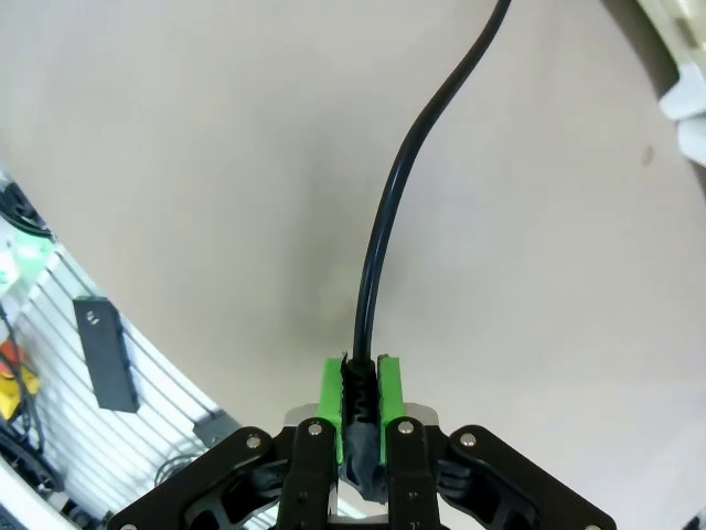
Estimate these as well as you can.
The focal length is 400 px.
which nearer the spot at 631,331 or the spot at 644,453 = spot at 631,331
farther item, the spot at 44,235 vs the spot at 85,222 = spot at 44,235
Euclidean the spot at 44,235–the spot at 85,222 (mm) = 202
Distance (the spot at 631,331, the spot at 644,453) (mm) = 169
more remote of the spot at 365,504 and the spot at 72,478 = spot at 72,478
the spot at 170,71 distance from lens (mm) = 204
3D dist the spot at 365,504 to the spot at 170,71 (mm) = 345
